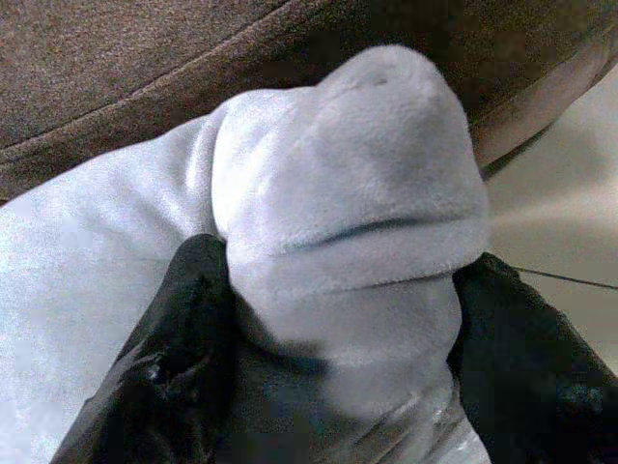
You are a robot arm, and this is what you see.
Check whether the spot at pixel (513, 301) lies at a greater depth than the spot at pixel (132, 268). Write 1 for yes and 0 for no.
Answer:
0
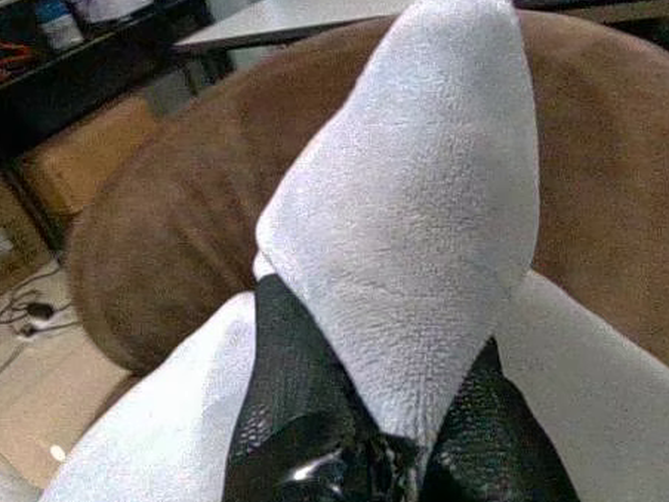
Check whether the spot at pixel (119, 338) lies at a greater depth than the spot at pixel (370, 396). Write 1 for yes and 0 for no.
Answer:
1
